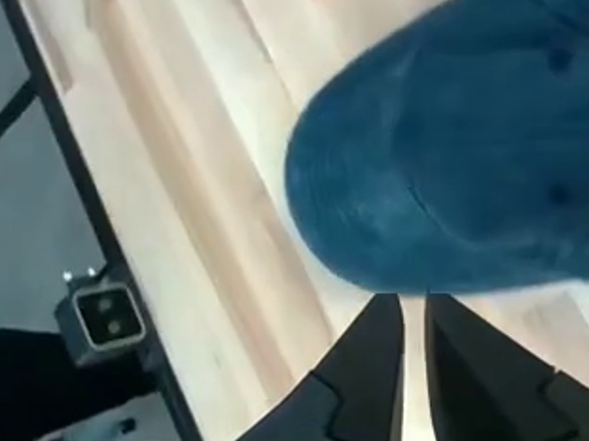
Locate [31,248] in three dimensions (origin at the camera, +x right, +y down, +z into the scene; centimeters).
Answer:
(-86.1, 9.4, 215.1)

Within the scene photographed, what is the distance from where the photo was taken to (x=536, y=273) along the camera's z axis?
281mm

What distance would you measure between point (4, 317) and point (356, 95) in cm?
226.3

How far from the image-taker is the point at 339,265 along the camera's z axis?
335 millimetres

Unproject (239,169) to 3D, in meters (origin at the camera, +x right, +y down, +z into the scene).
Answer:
(-0.035, -0.034, 0.413)

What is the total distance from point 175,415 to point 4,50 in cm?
203.6

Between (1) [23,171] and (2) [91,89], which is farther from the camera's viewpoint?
(1) [23,171]

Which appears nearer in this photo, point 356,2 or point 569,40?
point 569,40

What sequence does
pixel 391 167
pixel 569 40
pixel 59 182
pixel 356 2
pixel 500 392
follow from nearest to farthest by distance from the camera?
pixel 500 392 < pixel 569 40 < pixel 391 167 < pixel 356 2 < pixel 59 182

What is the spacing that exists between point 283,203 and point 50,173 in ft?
6.035

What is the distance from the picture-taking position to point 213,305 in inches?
17.08

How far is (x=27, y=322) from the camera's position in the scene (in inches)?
86.73

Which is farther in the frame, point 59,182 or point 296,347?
point 59,182

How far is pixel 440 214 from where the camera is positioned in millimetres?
277

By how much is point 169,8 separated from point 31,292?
1939 millimetres

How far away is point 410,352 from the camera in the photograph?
348 mm

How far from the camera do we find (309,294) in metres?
0.386

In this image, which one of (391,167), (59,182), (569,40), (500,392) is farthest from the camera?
(59,182)

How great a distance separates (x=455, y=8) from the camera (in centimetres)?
28.1

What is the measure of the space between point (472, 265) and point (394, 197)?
0.166 feet

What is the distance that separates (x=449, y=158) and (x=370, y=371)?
21.7cm

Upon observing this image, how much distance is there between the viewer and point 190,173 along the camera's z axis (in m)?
0.438

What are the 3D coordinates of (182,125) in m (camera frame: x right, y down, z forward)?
(-0.076, -0.066, 0.440)
